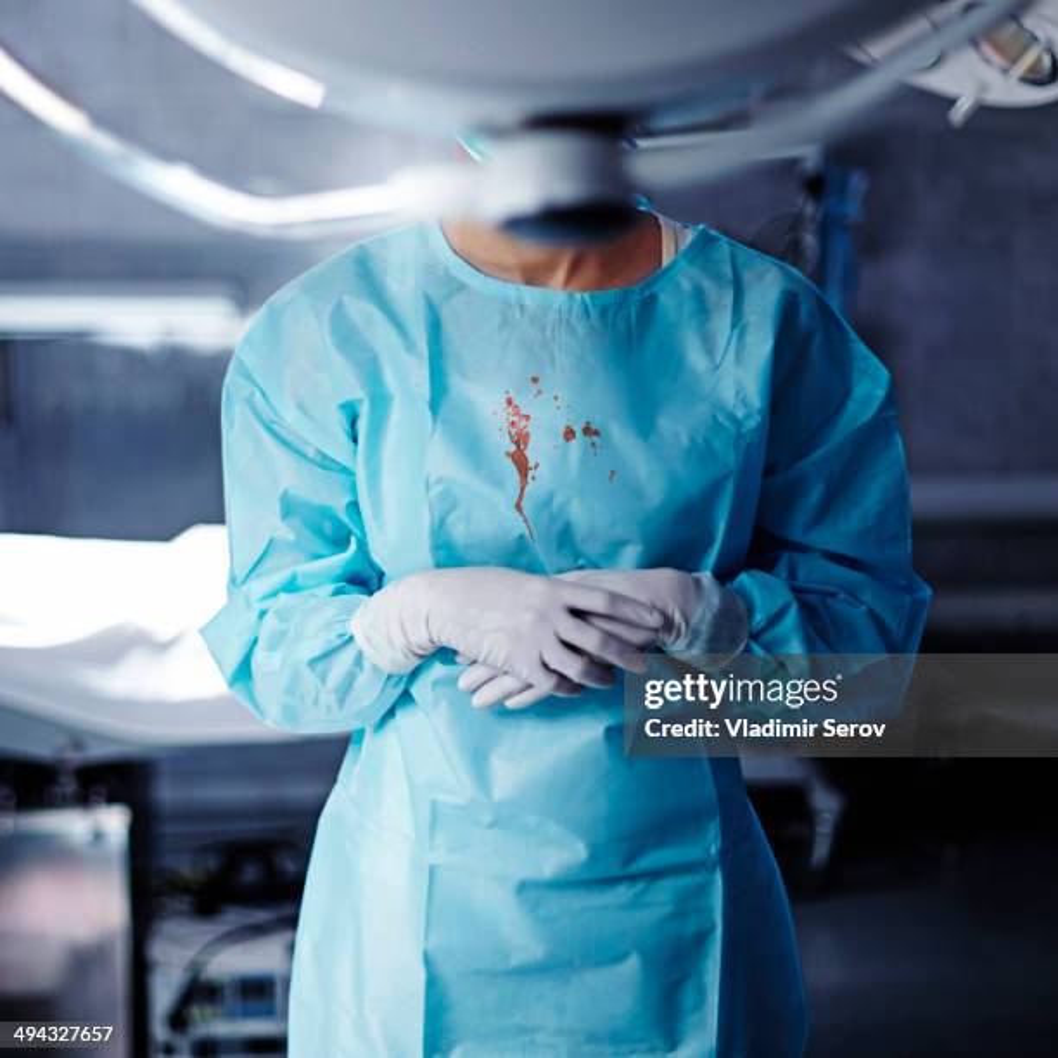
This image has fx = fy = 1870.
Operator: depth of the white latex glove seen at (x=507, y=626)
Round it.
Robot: 1.4m.
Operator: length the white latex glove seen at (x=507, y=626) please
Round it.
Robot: 0.2m.
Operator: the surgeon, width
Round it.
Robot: 0.5m.
